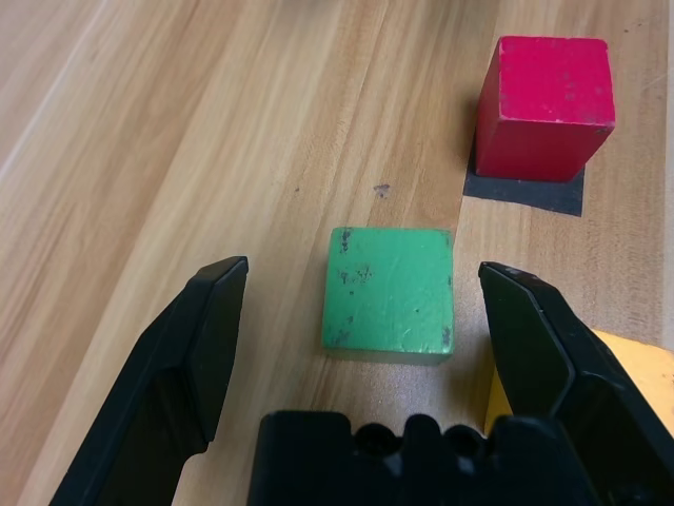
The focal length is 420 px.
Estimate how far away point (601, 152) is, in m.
0.180
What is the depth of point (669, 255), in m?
0.161
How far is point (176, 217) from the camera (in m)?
0.194
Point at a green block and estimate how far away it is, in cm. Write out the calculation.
Pixel: (391, 290)
Edge pixels: (325, 288), (452, 294)
Span in the image = √((452 - 325)² + (294 - 288)²) = 127 px
True span ≈ 4.0 cm
Depth = focal length × true span / span in the image = 420 × 4.0 / 127 = 13.2 cm
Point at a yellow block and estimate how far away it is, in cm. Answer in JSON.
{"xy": [643, 370], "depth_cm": 11.5}
